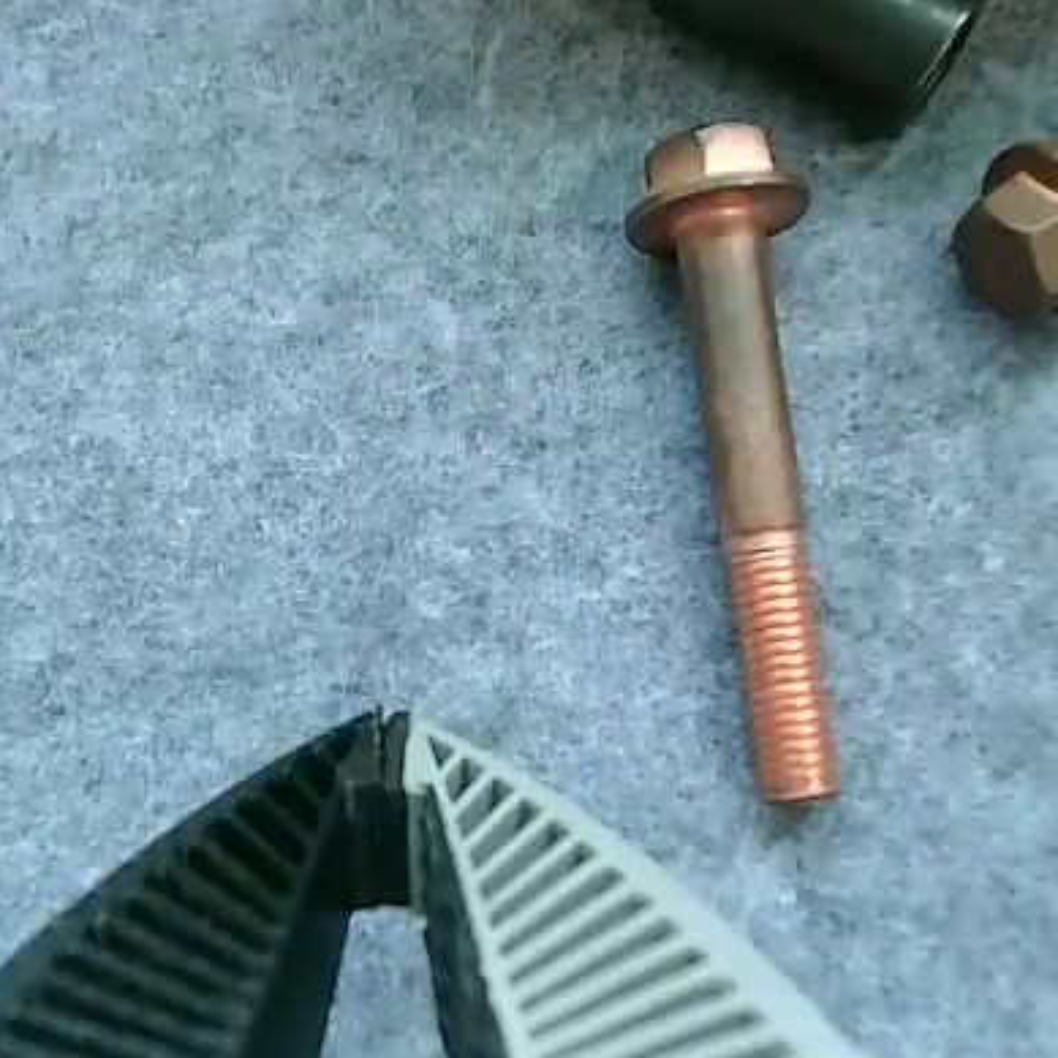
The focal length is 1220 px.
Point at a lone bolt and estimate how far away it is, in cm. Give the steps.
Location: (746, 452)
Endpoints: (711, 126), (743, 688)
Apparent size = sqrt((743 - 711)**2 + (688 - 126)**2) = 563 px
Physical size ~ 6.1 cm
Distance = focal length * physical size / apparent size = 1220 * 6.1 / 563 = 13.2 cm
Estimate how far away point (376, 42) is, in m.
0.154
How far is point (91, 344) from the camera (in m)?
0.153
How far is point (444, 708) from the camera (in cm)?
14.1
